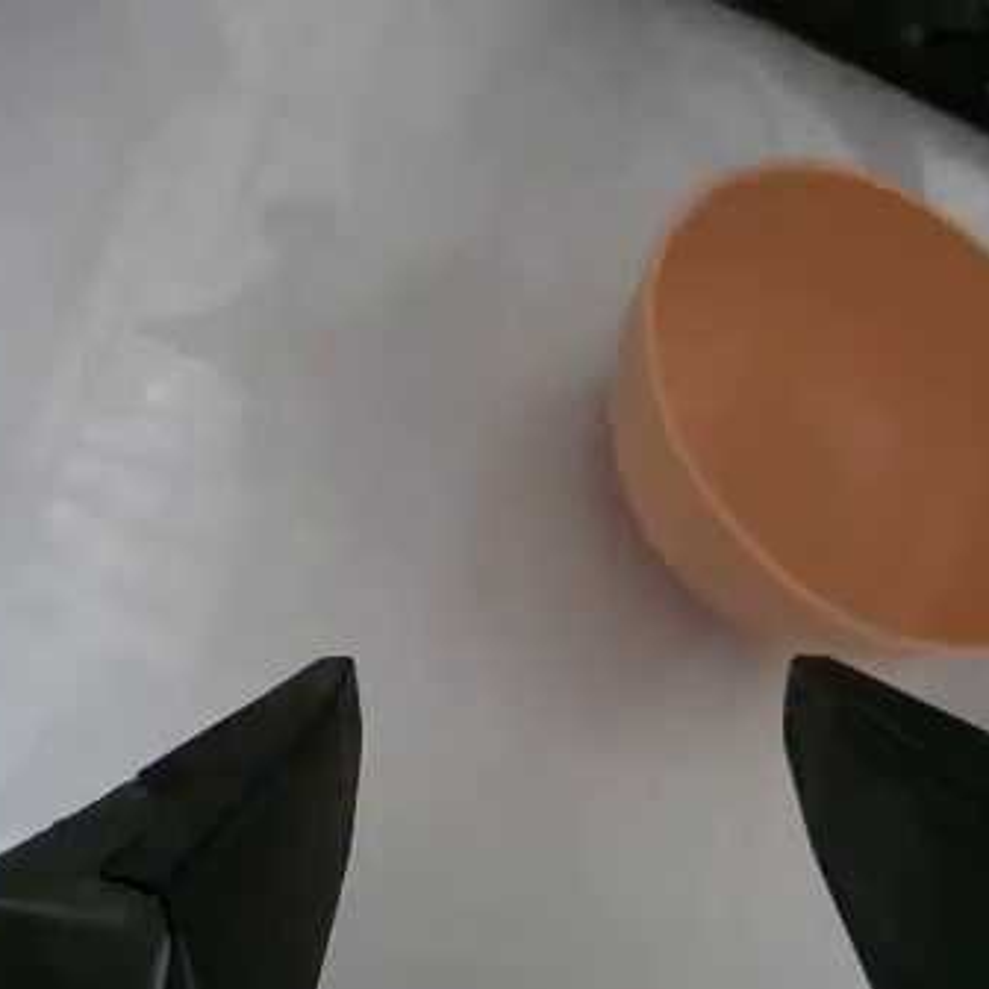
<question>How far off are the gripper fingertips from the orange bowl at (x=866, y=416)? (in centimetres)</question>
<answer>approx. 23.9 cm</answer>
